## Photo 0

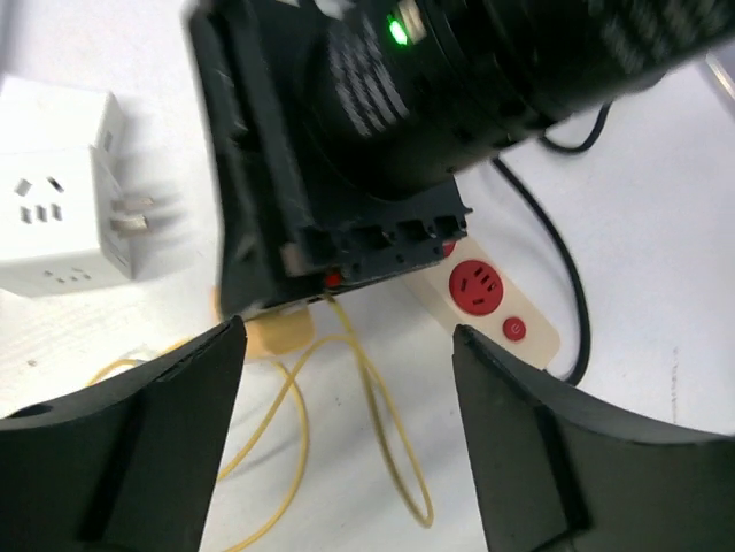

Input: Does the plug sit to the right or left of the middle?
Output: left
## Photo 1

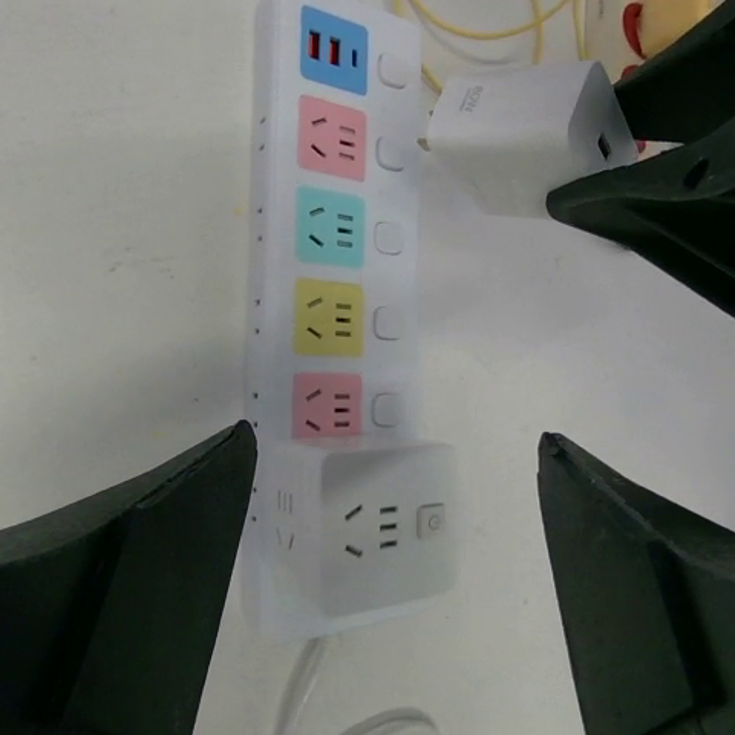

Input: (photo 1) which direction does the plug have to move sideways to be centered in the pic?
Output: left
